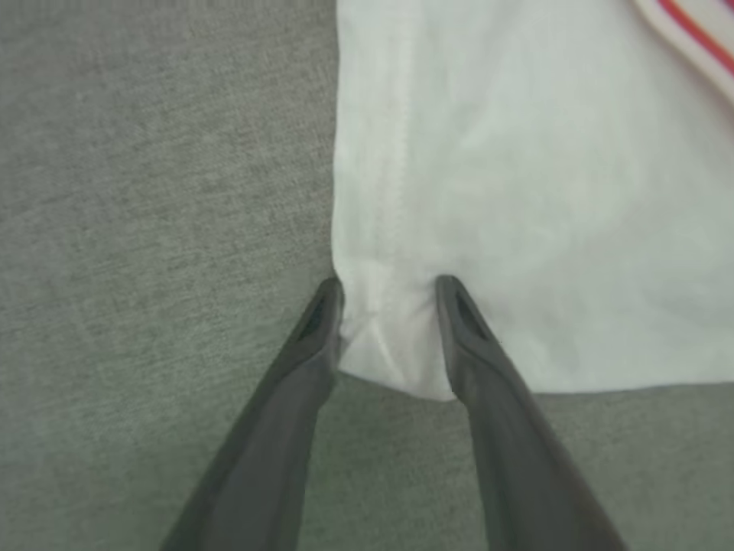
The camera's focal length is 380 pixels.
Please tell me the depth of pixel x=381, y=324 as seen from the camera. Give it in m.
Answer:
About 0.098 m
Less than 0.06 m between the lens and pixel x=712, y=111? Answer yes or no.
Answer:
No
Estimate the camera's range to pixel x=23, y=132. Give it in m.
Answer:
About 0.089 m
Find the distance between pixel x=98, y=212 and the camera. Give it in m.
Answer:
About 0.091 m
what depth is pixel x=40, y=117 at
Give it in m.
Answer:
About 0.089 m
